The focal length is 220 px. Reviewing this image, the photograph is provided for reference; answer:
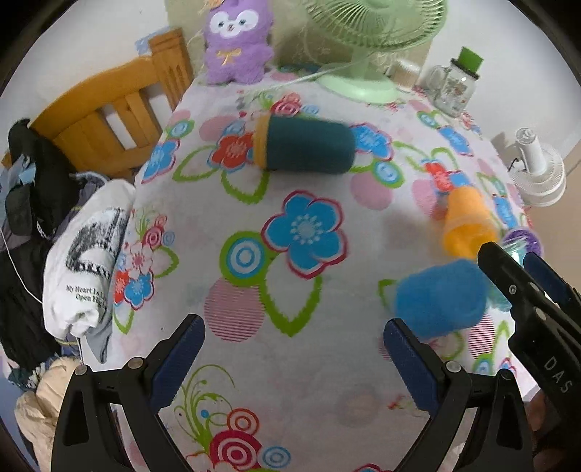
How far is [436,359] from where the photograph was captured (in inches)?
2.68

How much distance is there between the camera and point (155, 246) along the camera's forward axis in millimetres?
212

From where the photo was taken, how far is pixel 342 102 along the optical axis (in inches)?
12.50

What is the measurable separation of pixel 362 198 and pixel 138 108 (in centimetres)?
58.0

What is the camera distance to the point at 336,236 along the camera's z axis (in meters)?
0.22

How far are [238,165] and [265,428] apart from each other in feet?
0.94

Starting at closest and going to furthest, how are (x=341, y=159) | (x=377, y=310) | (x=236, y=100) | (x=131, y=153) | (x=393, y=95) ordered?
(x=377, y=310)
(x=341, y=159)
(x=236, y=100)
(x=393, y=95)
(x=131, y=153)

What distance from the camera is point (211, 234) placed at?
0.718ft

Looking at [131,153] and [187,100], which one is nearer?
[187,100]

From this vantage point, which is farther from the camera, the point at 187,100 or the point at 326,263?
the point at 187,100

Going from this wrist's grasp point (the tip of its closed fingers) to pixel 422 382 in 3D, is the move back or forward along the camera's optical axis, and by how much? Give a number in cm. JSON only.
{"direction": "back", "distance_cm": 6.5}

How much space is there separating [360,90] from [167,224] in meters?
0.39

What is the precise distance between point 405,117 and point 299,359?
419mm

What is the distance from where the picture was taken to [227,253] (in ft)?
0.70

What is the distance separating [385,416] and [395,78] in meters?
0.60

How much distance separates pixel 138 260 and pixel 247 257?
5.02 inches

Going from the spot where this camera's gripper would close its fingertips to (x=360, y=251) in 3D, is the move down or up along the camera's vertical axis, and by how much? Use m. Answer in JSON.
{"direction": "up", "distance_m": 0.036}

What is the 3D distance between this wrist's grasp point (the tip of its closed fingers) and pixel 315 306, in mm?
72

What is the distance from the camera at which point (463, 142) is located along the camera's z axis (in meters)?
0.31

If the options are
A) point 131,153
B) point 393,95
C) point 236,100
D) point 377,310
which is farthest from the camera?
point 131,153

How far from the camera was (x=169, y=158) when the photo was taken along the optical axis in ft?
0.85

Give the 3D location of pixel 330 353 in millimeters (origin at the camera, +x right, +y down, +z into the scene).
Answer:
(34, 89, 183)

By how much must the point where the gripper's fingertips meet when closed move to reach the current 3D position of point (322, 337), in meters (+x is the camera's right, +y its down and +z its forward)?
(0.027, 0.041, 0.057)

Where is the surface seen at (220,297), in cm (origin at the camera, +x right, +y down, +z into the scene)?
(-6.7, 4.2, 19.7)

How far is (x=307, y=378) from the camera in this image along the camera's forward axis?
0.571 feet

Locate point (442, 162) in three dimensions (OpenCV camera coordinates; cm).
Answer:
(24.2, -14.5, 27.8)

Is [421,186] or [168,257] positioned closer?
[168,257]
